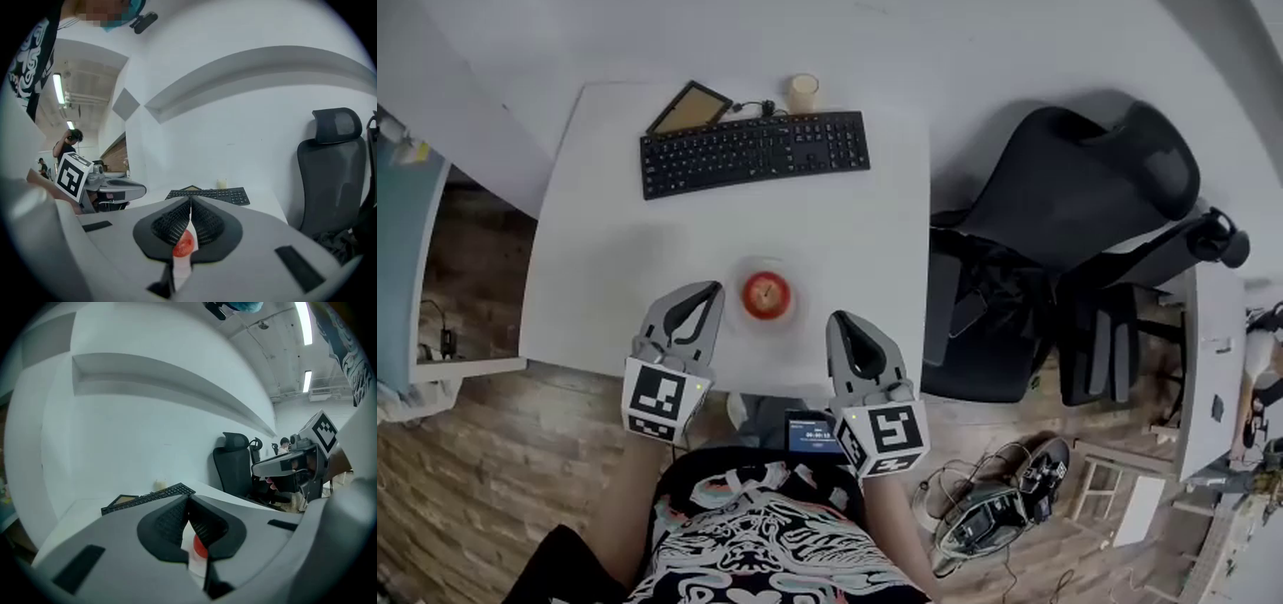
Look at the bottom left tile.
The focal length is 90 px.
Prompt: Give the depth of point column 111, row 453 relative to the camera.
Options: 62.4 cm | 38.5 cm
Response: 38.5 cm

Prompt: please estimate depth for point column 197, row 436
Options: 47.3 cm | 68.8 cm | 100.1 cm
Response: 68.8 cm

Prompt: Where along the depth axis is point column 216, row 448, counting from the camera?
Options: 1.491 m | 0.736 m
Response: 0.736 m

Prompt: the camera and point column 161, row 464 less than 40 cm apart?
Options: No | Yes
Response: No

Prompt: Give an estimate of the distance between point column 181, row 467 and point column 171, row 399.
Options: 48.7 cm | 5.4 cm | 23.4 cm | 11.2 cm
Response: 48.7 cm

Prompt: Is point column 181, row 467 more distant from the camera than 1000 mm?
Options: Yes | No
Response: No

